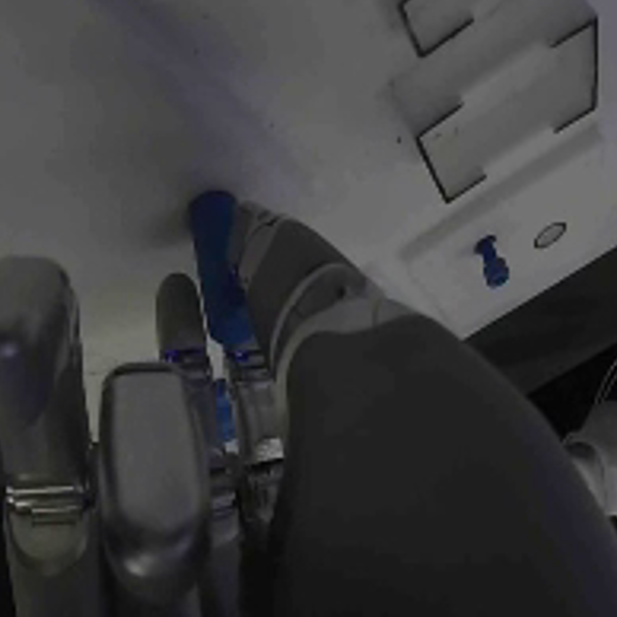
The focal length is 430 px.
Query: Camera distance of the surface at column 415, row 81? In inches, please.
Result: 5in
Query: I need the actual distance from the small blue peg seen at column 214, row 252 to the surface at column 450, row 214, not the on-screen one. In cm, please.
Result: 12cm
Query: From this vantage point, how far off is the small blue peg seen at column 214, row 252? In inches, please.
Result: 5in
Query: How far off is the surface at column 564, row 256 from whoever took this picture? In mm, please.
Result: 263mm
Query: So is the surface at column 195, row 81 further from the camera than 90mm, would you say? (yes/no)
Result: Yes
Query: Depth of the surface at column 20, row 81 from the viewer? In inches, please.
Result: 4in
